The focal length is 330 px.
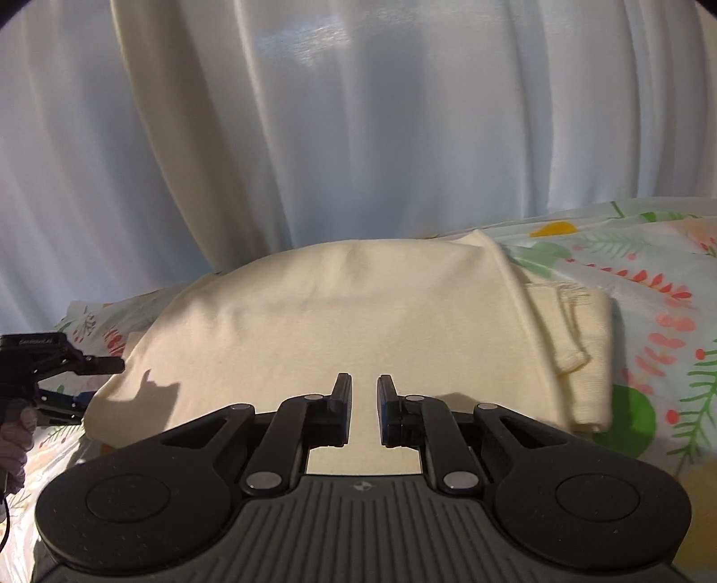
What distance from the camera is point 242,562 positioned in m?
0.04

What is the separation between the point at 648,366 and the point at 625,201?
0.28 meters

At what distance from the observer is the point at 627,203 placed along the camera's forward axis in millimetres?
322

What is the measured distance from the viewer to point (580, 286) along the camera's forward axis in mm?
231

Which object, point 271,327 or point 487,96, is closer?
point 271,327

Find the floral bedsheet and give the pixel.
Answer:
[663,278]

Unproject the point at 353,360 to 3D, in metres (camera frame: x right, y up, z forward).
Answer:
(-0.007, -0.038, 0.226)

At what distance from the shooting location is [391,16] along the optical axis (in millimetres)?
264

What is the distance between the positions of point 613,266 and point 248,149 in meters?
0.43

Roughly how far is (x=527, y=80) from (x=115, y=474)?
45.4cm

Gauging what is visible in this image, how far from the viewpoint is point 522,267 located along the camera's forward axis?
0.28 meters

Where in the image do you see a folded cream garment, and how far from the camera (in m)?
[340, 323], 0.261 m

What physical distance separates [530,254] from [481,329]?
0.13m

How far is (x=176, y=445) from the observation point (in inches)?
2.68

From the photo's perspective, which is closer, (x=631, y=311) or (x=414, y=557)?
(x=414, y=557)

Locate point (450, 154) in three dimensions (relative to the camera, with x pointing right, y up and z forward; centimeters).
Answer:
(10.6, 18.3, 37.0)

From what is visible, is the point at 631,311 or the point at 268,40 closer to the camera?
the point at 631,311

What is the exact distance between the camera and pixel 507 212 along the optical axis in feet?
1.34

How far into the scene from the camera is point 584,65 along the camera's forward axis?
0.25 m
